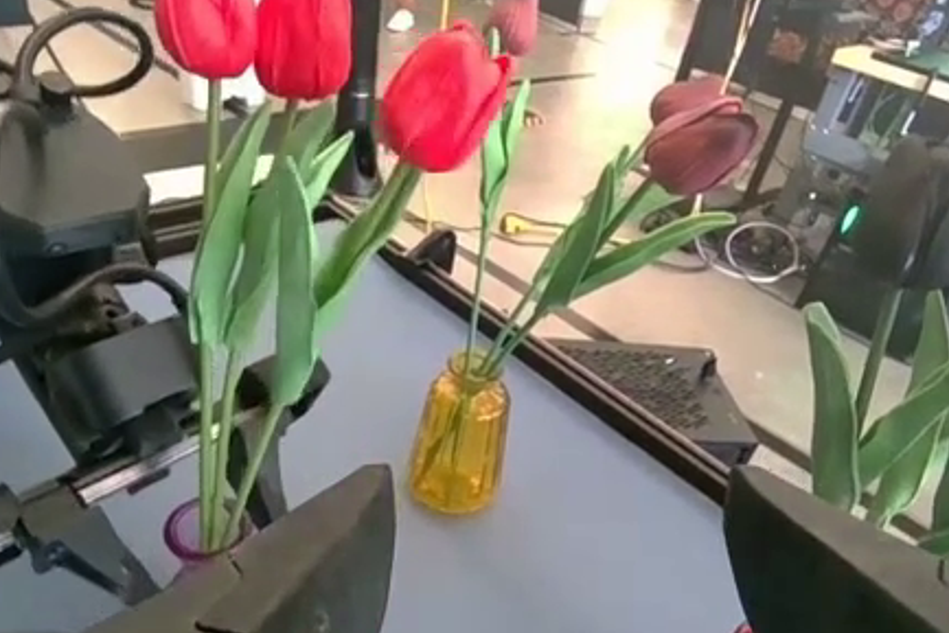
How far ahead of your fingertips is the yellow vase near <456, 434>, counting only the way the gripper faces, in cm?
About 32.9 centimetres along the axis.
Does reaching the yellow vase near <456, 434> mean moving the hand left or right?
The yellow vase near <456, 434>? left.
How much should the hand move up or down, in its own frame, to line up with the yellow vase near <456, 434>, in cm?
Move the gripper 14.3 centimetres down.
